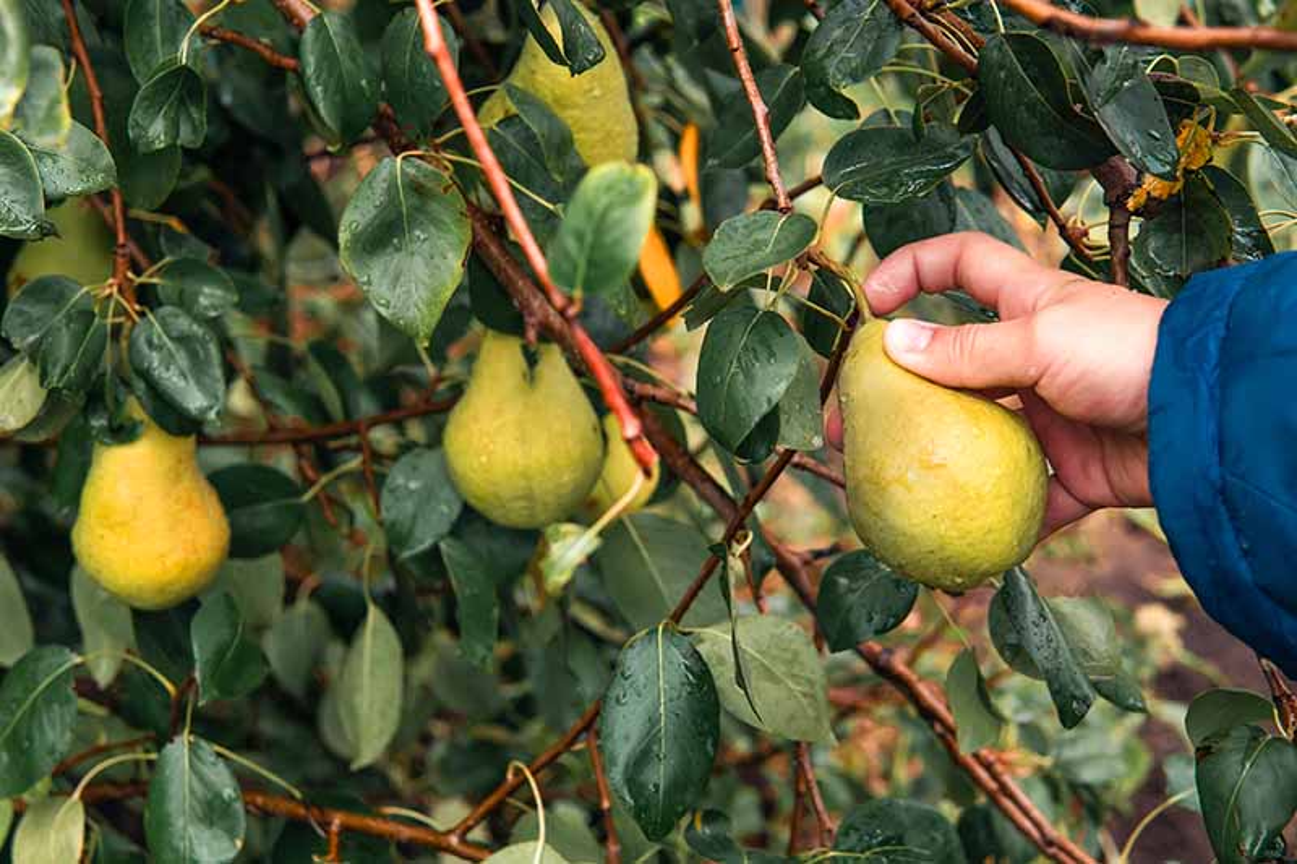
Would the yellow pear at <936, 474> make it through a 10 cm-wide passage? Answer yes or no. Yes.
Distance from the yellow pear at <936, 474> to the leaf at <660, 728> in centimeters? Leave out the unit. 13.3
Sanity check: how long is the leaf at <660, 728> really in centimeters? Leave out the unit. 7.4
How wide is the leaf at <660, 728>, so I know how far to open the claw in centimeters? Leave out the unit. 4.1
